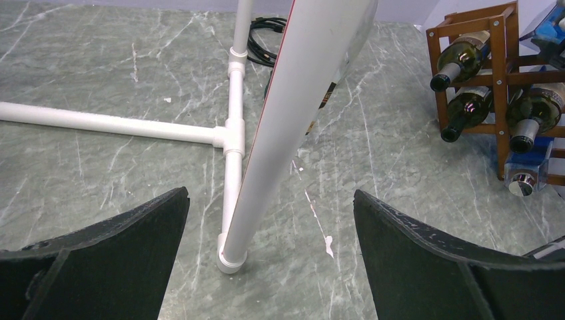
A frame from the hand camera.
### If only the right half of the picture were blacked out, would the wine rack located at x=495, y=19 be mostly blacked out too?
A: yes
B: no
A

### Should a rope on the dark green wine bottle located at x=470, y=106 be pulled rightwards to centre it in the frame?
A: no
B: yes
A

